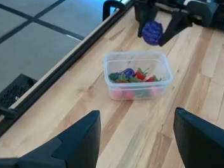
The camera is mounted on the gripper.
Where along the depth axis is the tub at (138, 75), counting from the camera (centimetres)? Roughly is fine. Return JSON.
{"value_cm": 60}
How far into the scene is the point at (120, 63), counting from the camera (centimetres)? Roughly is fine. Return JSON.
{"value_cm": 60}
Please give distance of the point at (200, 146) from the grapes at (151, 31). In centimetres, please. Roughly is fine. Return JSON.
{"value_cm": 39}
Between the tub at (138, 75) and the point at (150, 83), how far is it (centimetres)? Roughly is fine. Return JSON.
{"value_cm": 10}
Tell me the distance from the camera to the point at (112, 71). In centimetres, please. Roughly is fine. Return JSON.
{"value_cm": 61}
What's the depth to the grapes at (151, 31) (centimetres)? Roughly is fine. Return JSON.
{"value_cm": 44}
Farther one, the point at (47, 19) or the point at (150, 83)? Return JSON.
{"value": "point at (47, 19)"}
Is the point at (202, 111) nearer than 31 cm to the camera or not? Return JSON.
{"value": false}
